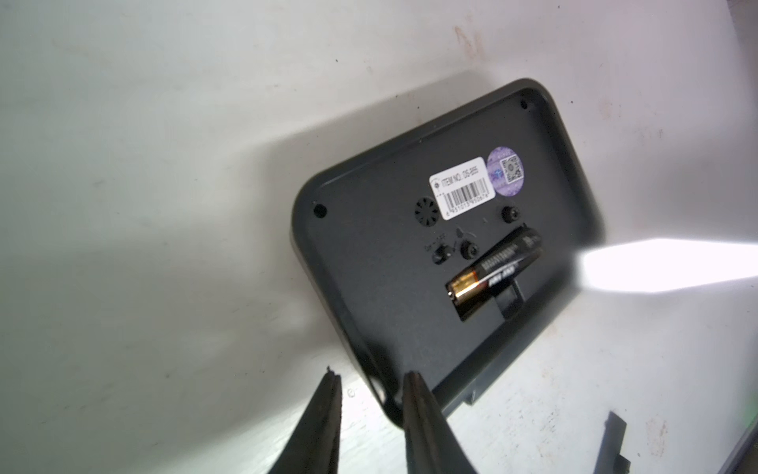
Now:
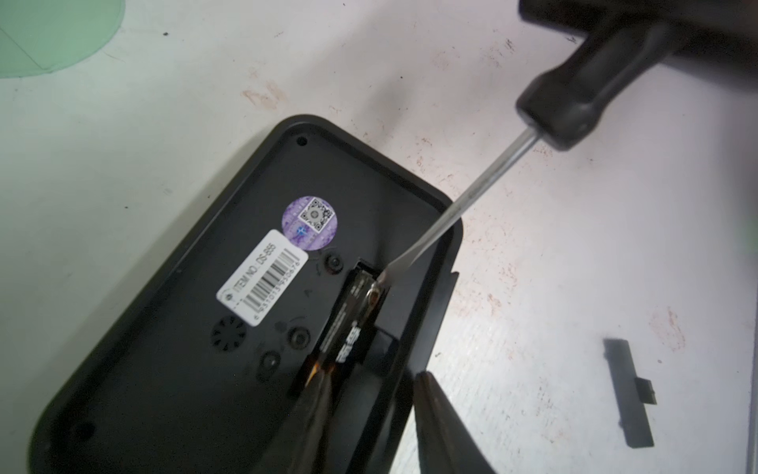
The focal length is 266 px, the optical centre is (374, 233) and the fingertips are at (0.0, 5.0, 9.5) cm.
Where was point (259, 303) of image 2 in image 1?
[452, 205]
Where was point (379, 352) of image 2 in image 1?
[508, 299]
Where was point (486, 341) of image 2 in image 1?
[534, 352]
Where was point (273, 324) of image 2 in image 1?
[455, 227]
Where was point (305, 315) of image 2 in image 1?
[477, 237]
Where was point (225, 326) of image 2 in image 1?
[425, 205]
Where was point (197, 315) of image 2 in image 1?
[412, 182]
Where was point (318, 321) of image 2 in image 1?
[483, 247]
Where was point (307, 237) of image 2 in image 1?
[500, 181]
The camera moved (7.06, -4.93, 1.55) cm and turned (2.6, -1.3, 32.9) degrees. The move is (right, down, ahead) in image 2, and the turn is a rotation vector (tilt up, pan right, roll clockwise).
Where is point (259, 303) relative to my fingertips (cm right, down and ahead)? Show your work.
In image 1: (452, 205)
Lens distortion: small
Corrected for the turn = (452, 205) rotated by (-2.6, 1.3, -32.9) degrees = (433, 177)
Disparity in x = 433 − 259 = 174 px
Pixels from centre = 433 − 374 = 59 px
Depth = (focal length × move right − pixels from centre × move ahead) ÷ disparity = (266 × 7.06 − 59 × 1.55) ÷ 174 = (1877.96 − 91.45) ÷ 174 = 1786.51 ÷ 174 = 10.3 cm
Right of the camera = (x − centre x) × depth ÷ focal length = (259 − 374) × 10.3 ÷ 266 = -4.5 cm
Down from the camera = (y − centre y) × depth ÷ focal length = (303 − 233) × 10.3 ÷ 266 = 2.7 cm
Offset = (right, down, depth) − fingertips = (-4.5, 2.7, 10.3) − (0.0, 5.0, 9.5) = (-4.5, -2.3, 0.8) cm
Between the fingers? no
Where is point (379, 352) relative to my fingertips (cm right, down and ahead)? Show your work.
In image 1: (508, 299)
Lens distortion: small
Corrected for the turn = (508, 299) rotated by (-2.6, 1.3, -32.9) degrees = (534, 225)
Disparity in x = 534 − 379 = 155 px
Pixels from centre = 534 − 374 = 160 px
Depth = (focal length × move right − pixels from centre × move ahead) ÷ disparity = (266 × 7.06 − 160 × 1.55) ÷ 155 = (1877.96 − 248) ÷ 155 = 1629.96 ÷ 155 = 10.5 cm
Right of the camera ≈ 0.2 cm
Down from the camera ≈ 4.4 cm
Offset = (right, down, depth) − fingertips = (0.2, 4.4, 10.5) − (0.0, 5.0, 9.5) = (0.2, -0.6, 1.0) cm
Between the fingers? maybe
